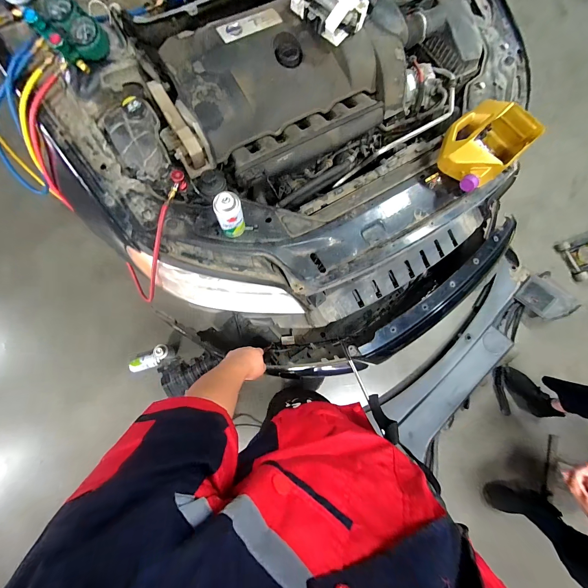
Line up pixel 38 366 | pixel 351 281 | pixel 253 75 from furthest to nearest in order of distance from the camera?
pixel 38 366
pixel 351 281
pixel 253 75

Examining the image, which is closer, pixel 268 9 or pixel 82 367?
pixel 268 9

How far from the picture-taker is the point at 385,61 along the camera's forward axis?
0.866 metres

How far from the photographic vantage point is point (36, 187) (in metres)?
0.888

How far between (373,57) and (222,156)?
56.9cm

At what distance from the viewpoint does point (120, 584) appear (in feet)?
0.450

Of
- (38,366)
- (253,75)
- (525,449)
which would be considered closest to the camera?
(253,75)

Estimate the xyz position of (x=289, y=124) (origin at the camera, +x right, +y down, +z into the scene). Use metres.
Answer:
(-0.013, -0.514, 0.816)

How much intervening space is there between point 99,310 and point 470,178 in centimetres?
166.1

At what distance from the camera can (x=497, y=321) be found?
1477mm

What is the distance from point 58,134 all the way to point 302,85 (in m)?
0.688

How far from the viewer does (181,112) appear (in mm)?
754

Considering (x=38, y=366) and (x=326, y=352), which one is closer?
(x=326, y=352)

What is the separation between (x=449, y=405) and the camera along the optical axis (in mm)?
1328

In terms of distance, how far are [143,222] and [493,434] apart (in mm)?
1830

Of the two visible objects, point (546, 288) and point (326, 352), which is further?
point (546, 288)

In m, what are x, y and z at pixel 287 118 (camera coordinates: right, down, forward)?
(-0.020, -0.530, 0.812)

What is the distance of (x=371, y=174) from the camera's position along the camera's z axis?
2.876 ft

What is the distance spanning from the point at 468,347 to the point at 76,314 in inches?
80.35

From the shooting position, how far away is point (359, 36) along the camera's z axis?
80.2cm

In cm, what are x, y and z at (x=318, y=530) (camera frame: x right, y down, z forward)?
(1.8, 17.9, 20.3)

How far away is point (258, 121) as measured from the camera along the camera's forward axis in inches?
31.00

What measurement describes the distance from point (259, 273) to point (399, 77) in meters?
0.804
